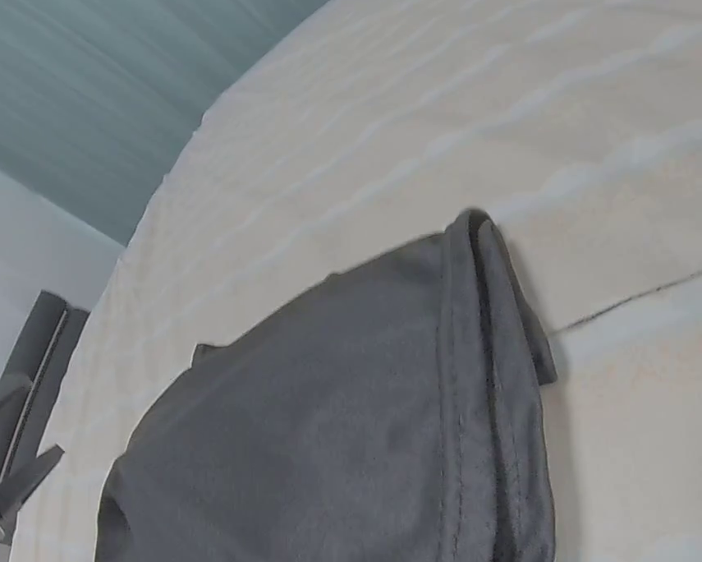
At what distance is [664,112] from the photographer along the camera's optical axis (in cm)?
15.8

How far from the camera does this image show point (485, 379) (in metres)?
0.120

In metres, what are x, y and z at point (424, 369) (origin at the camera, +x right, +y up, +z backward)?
(0.025, -0.029, -0.138)

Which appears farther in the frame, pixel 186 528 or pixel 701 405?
pixel 186 528

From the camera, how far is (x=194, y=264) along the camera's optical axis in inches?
18.11

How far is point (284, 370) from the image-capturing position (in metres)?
0.186

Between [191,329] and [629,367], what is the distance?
1.102 feet

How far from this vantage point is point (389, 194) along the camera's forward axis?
260 mm

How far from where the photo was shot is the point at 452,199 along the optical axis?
0.711 ft

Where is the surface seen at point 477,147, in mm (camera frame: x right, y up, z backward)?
(67, 74, -229)

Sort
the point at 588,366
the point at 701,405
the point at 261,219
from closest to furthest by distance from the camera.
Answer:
the point at 701,405, the point at 588,366, the point at 261,219

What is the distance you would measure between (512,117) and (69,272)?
2.381m

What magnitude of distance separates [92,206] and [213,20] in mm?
1191

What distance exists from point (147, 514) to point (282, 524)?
121mm

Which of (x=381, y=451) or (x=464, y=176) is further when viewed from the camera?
(x=464, y=176)

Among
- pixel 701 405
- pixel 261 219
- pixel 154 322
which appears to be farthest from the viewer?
pixel 154 322

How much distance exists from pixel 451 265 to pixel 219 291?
0.258 meters

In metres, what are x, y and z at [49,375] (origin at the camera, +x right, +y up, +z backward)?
(-1.451, -0.372, -1.777)

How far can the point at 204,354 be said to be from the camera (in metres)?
0.274

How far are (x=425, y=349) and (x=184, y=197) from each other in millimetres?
712

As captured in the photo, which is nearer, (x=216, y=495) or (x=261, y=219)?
(x=216, y=495)

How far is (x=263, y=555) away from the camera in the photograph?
0.429 ft

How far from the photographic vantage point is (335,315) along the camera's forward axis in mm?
185
